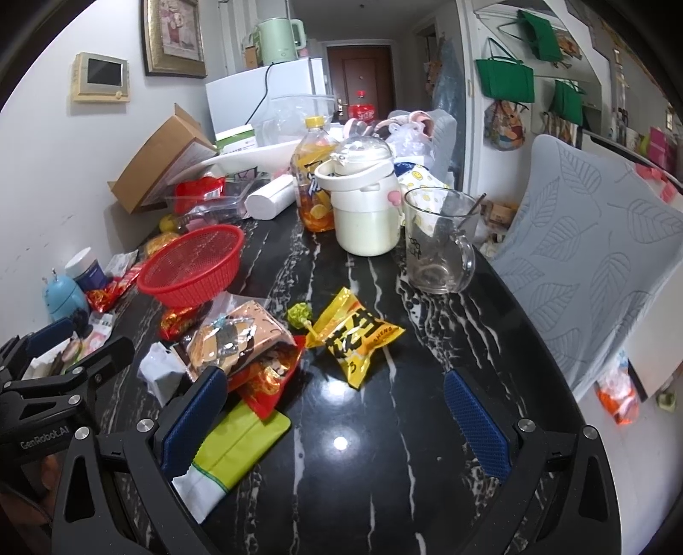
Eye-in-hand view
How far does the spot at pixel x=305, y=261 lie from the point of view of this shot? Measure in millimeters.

I'd estimate 392 millimeters.

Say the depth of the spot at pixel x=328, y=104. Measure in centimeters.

It's 56 centimeters away.

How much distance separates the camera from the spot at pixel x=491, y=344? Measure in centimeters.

Around 24 centimeters.

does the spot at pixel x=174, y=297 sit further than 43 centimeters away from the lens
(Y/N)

N

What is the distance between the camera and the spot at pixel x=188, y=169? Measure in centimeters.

50 centimeters from the camera.

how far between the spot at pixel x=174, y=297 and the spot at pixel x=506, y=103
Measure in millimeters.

They're about 2204 millimeters apart.

